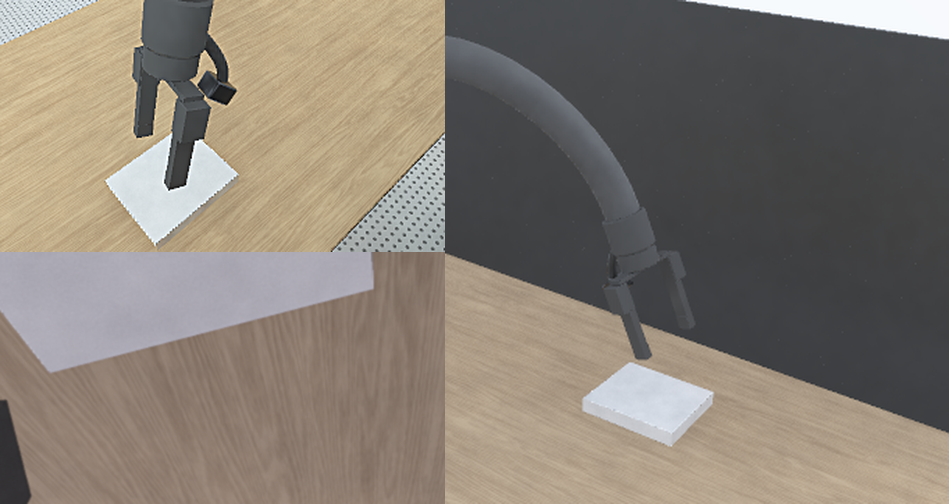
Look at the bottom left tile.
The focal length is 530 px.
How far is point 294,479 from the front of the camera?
0.347 meters

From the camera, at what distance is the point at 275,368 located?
0.257 metres

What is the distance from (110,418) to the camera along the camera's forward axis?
0.889ft

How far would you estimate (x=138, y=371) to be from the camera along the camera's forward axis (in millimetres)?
246

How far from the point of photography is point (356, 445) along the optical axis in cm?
32.5

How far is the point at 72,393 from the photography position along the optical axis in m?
0.252

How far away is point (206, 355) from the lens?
0.799 ft
